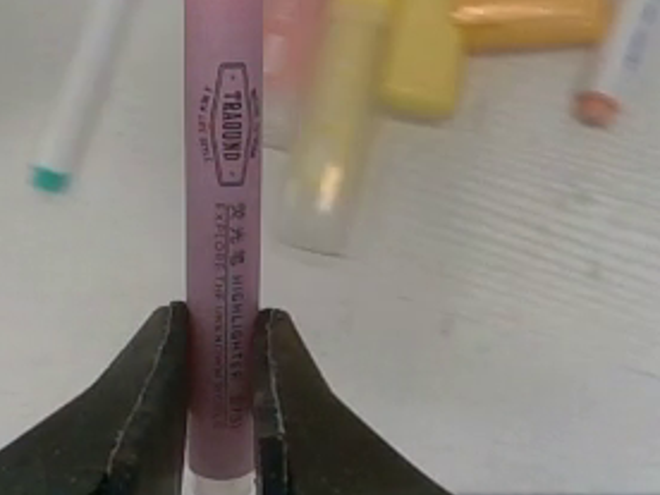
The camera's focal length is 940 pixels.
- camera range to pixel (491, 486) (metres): 0.28
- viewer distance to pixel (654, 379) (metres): 0.28
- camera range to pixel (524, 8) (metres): 0.28
